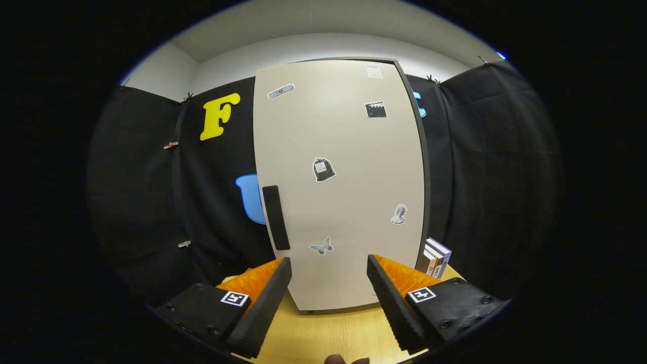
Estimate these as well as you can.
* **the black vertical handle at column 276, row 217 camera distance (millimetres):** 326
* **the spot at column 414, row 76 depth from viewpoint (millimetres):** 775
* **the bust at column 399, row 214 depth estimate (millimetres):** 333
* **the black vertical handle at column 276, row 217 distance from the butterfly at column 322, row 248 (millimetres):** 125
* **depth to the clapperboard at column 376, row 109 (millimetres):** 307
